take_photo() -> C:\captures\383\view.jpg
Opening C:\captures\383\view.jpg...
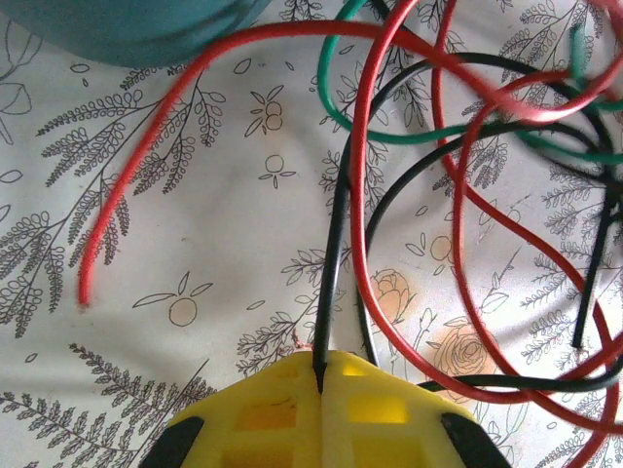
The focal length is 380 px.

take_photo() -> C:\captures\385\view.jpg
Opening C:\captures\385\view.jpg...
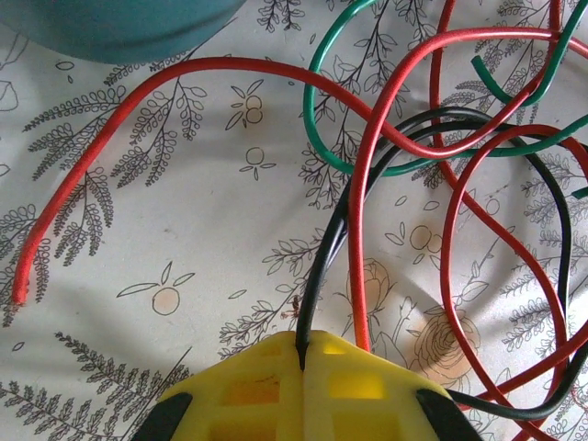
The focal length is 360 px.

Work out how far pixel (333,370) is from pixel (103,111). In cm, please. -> 9.4 cm
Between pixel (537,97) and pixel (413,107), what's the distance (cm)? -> 4.1 cm
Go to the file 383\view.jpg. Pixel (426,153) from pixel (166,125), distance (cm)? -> 8.4 cm
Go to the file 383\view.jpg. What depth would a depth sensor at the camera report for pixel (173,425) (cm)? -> 6.2 cm
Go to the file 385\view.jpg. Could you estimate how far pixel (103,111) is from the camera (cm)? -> 10.3 cm
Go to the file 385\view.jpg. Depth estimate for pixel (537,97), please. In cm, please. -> 11.9 cm
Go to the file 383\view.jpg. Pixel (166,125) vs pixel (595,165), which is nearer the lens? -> Pixel (166,125)
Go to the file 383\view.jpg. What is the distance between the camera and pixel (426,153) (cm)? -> 13.0 cm
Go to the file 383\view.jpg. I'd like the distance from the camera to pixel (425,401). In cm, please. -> 6.7 cm
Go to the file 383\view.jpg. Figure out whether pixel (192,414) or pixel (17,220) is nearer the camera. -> Pixel (192,414)
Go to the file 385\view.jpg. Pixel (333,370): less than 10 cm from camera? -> Yes
